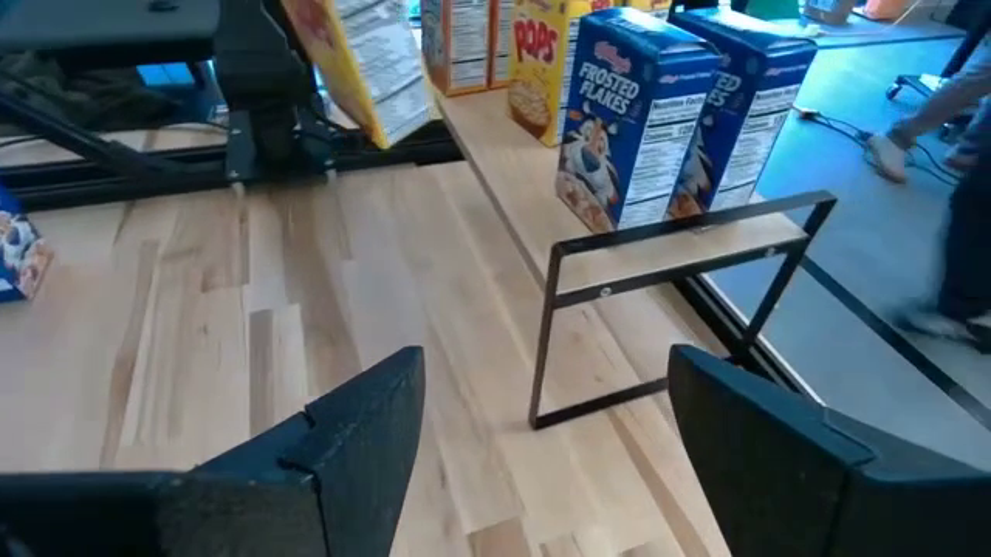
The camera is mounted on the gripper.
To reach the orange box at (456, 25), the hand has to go left.
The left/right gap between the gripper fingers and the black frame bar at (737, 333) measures 19.9 cm to the right.
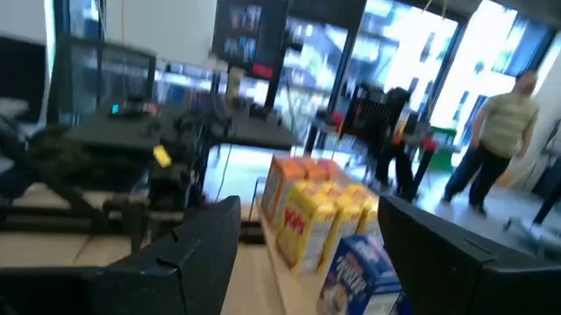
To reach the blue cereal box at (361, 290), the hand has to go right.
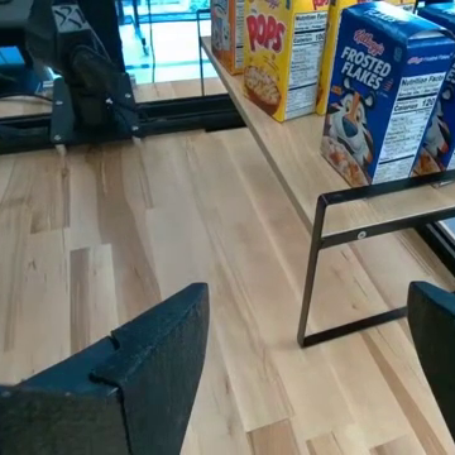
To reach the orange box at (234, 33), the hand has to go left.
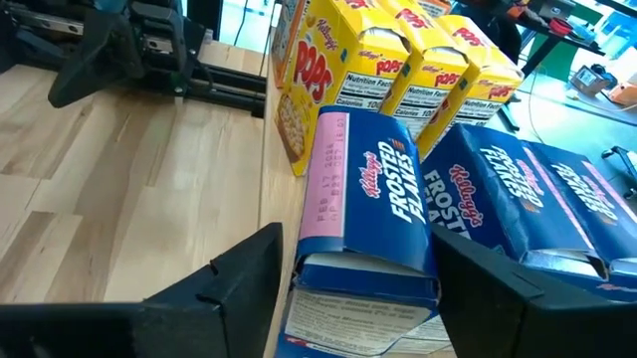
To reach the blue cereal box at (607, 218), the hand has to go right.
